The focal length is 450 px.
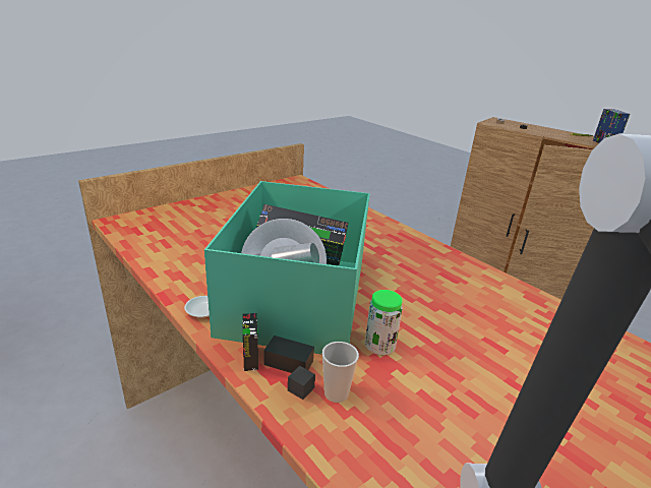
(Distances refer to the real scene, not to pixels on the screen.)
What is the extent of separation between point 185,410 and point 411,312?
1201 mm

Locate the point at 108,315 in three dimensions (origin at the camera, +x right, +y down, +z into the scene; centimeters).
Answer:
(-78.1, 25.8, 160.9)

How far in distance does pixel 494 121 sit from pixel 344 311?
2.028 m

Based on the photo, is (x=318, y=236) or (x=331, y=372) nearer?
(x=331, y=372)

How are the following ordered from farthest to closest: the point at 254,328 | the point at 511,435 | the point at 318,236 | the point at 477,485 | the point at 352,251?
the point at 352,251
the point at 318,236
the point at 254,328
the point at 477,485
the point at 511,435

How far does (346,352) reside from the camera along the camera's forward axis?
0.844m

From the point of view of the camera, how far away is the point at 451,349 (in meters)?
0.992

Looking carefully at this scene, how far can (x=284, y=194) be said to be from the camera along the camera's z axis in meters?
1.227

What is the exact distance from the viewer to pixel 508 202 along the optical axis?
2.471m

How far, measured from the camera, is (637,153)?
0.307 metres

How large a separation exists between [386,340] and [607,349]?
56.6 centimetres

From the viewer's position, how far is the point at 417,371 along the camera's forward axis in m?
0.924

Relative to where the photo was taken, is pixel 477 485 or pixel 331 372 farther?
pixel 331 372

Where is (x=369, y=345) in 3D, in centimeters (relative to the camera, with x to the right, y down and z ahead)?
(9.5, 21.7, 95.7)

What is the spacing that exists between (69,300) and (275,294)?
79.97 inches

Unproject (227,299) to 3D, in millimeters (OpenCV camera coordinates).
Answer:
(-202, 114, 922)

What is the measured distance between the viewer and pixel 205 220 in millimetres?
1489

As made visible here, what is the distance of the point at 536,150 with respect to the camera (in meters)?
2.289

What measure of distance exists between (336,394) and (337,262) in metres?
0.375

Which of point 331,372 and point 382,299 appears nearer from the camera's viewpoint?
point 331,372

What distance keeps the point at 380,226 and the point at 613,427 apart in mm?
879

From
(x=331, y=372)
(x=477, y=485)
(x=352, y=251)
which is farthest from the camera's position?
(x=352, y=251)

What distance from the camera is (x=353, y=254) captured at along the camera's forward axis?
4.204ft
